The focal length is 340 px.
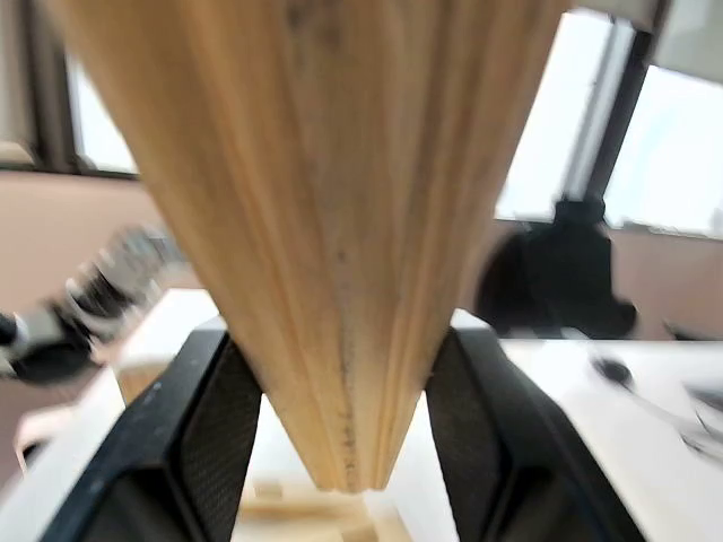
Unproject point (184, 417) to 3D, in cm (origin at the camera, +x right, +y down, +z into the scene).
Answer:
(-2.7, 2.1, 5.7)

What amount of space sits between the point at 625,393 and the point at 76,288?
0.867m

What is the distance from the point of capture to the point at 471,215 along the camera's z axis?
0.165 feet

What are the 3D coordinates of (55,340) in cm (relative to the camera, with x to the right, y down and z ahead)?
(-29.8, 5.1, 34.6)

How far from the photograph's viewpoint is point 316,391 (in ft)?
0.252

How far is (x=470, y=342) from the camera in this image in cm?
7.1

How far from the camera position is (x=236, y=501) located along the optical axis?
7.6 centimetres

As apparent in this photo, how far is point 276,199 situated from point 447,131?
24 millimetres

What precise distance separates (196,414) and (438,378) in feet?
0.167

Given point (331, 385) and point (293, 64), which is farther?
point (331, 385)

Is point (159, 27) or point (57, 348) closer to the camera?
point (159, 27)

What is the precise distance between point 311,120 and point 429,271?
0.029 metres

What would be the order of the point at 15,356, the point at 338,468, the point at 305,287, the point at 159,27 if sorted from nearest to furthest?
the point at 159,27 < the point at 305,287 < the point at 338,468 < the point at 15,356

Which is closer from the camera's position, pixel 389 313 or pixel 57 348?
pixel 389 313

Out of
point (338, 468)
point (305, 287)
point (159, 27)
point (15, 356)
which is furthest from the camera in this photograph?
point (15, 356)

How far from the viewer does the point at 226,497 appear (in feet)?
0.227

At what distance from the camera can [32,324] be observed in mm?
344

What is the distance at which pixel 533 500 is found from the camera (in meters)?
0.053

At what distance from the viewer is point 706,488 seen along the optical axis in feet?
1.475

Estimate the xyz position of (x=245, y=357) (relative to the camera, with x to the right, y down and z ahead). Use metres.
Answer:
(-0.023, 0.015, 0.075)

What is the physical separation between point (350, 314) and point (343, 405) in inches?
1.20

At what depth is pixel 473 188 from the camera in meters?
0.048
